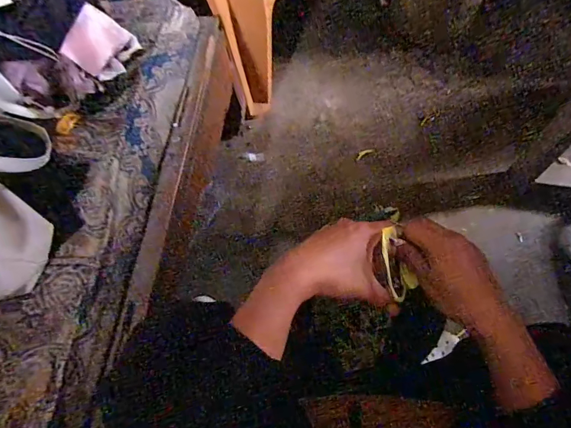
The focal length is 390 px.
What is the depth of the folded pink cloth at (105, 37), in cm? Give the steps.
Endpoints: (67, 32), (125, 72)
True size ≈ 11.5 cm
Size in the image = √((125 - 67)² + (72 - 32)²) = 70 px
Distance from the camera = focal length × true size / size in the image = 390 × 11.5 / 70 = 64.1 cm
